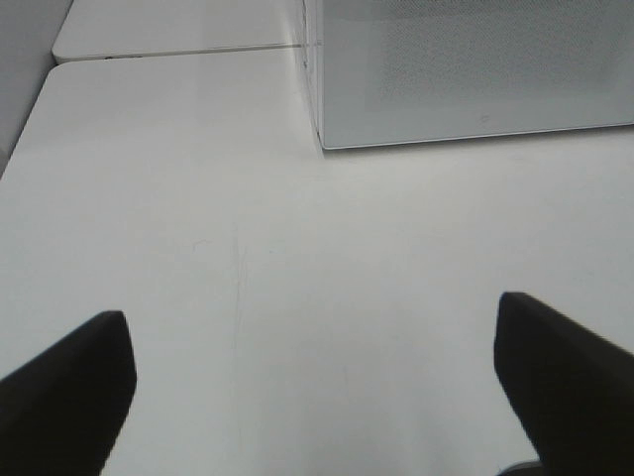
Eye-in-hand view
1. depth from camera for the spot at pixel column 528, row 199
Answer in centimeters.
49.9 cm
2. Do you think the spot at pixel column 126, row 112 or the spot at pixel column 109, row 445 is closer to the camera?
The spot at pixel column 109, row 445
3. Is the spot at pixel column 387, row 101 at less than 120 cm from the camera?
Yes
